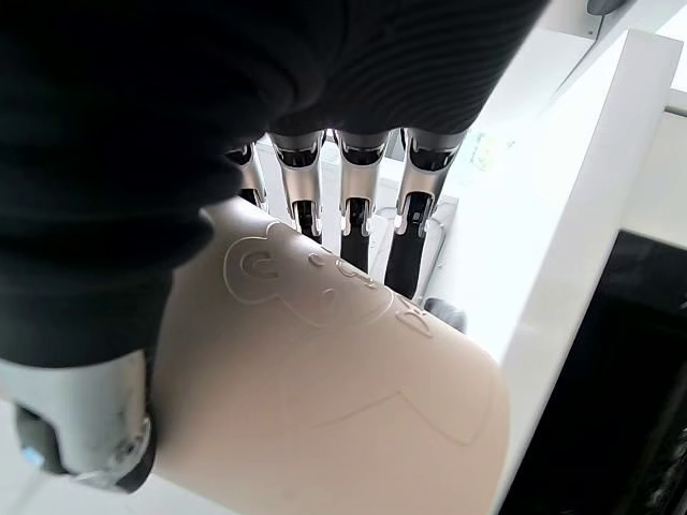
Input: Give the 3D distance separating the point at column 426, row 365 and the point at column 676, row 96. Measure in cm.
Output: 37.7cm
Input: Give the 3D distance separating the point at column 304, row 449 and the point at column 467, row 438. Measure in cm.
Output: 4.3cm
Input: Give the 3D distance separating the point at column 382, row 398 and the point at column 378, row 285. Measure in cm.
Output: 3.5cm
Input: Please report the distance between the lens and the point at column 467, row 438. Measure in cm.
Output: 8.9cm
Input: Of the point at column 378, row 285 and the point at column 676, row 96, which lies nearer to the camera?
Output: The point at column 378, row 285
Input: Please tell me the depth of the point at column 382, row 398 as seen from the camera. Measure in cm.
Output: 9.0cm
